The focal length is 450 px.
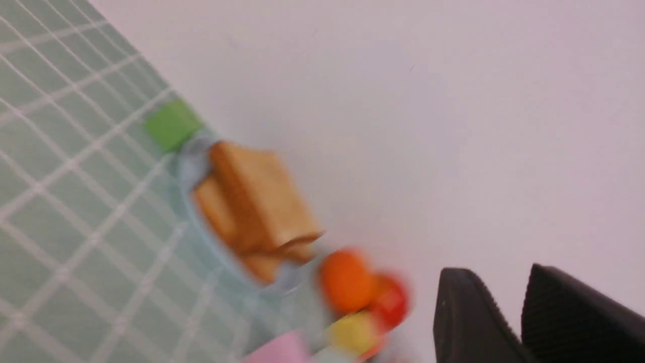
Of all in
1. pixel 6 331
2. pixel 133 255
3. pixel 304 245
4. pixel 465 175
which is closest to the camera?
pixel 6 331

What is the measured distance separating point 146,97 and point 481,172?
1.348ft

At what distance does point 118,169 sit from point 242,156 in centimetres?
12.2

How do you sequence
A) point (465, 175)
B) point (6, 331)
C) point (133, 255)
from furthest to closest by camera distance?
1. point (465, 175)
2. point (133, 255)
3. point (6, 331)

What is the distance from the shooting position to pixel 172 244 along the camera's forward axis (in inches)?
14.01

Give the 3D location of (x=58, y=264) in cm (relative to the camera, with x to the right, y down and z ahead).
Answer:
(-15.0, 4.3, 25.7)

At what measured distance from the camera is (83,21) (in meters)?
0.464

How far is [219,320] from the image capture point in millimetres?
351

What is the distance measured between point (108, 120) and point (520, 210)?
0.507m

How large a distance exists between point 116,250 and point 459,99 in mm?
415

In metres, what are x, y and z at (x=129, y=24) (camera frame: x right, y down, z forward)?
(-0.223, -0.185, 0.523)

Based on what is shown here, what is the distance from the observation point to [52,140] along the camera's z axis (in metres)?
0.316

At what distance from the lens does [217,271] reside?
38.5 cm

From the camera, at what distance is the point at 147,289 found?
306 mm

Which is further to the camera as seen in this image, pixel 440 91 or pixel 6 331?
pixel 440 91

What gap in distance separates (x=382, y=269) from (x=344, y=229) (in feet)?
0.279

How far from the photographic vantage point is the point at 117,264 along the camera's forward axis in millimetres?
296

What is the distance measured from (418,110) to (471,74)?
0.239 feet

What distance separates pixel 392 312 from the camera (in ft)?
1.883

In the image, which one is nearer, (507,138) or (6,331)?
(6,331)

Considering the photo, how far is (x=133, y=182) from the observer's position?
1.191ft

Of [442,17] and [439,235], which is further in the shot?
[439,235]

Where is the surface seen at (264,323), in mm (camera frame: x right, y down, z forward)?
(-53, 120, 400)
